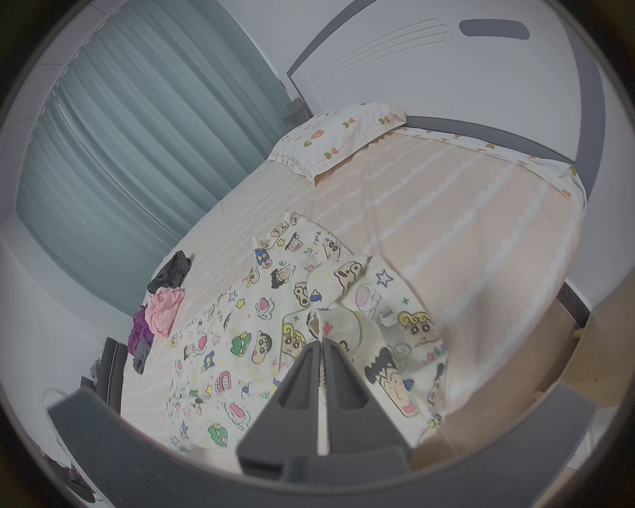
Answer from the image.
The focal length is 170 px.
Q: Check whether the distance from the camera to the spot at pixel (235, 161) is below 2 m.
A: Yep.
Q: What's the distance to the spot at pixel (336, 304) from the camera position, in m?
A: ~0.23 m.
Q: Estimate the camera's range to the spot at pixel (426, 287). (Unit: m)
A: ~0.19 m.
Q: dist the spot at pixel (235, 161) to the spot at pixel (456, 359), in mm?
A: ~1707 mm.
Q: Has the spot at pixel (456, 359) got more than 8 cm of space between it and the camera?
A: Yep.
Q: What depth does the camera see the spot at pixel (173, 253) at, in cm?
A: ~110 cm.
